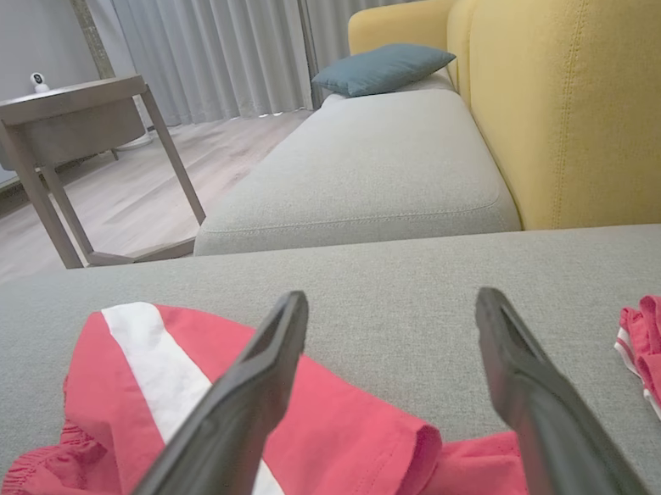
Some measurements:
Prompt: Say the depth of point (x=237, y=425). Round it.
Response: The depth is 7cm.

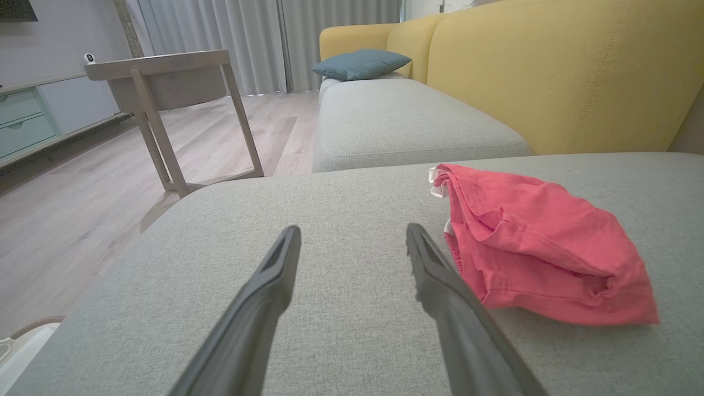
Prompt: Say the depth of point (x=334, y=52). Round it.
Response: The depth is 255cm.

